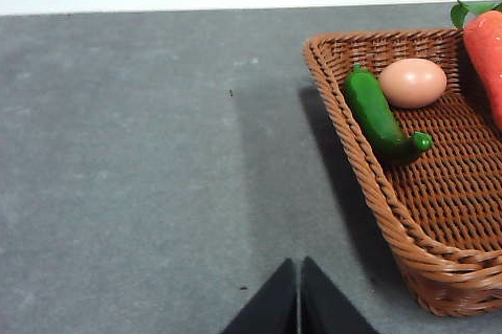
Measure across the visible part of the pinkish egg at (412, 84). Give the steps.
Real size ≈ 4.3 cm
Endpoints: (410, 59), (415, 107)
Size in pixels = sqrt((415 - 410)^2 + (107 - 59)^2) = 48 px
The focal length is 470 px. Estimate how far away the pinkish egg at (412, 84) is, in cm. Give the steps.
Distance from the camera = focal length * real size / size in pixels = 470 * 4.3 / 48 = 42.1 cm
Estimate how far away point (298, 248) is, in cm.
30.0
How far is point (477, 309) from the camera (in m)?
0.246
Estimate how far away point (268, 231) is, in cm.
31.3
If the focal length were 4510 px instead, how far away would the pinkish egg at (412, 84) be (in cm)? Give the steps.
Distance from the camera = focal length * real size / size in pixels = 4510 * 4.3 / 48 = 404.0 cm
